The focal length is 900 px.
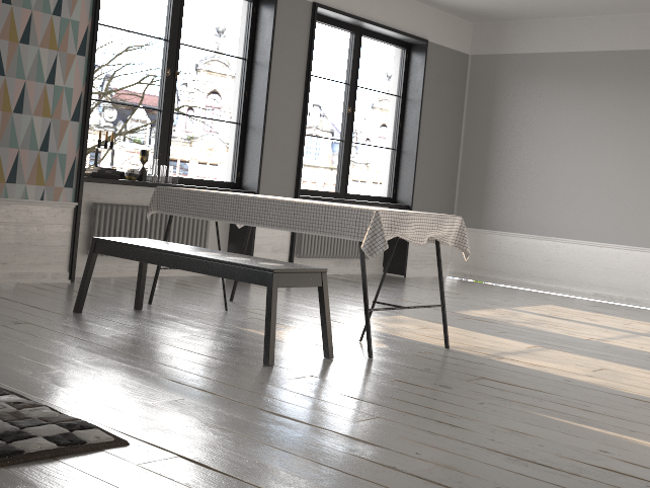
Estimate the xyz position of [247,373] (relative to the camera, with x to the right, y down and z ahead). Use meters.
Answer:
(-0.35, 0.58, 4.13)

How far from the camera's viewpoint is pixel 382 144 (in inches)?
2279

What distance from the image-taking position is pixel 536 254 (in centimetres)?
974

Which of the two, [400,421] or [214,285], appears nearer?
[400,421]

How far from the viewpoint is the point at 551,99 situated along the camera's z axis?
31.6 feet

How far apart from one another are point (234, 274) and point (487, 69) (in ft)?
21.3

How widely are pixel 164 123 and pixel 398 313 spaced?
258 centimetres

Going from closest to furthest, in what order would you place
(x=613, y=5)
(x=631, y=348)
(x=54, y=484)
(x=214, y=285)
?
(x=54, y=484) < (x=631, y=348) < (x=214, y=285) < (x=613, y=5)

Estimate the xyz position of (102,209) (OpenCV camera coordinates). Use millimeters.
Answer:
(-1747, -280, 7196)

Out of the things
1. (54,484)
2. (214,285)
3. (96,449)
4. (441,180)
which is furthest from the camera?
(441,180)

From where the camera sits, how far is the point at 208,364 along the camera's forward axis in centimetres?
423

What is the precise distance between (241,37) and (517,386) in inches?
199

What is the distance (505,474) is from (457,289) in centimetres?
620

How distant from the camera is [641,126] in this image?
895 centimetres

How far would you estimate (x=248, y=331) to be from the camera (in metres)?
5.28

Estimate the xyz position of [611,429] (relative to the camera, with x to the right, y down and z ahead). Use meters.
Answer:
(1.16, 0.75, 3.60)

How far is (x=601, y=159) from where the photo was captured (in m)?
9.24

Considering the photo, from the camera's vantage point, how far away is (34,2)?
6.38 m

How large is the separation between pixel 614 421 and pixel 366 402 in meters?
1.06

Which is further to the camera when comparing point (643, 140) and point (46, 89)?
point (643, 140)

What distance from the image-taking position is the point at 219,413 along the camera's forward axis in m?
3.37

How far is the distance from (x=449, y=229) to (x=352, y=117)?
169 inches

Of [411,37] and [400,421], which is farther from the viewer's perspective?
[411,37]
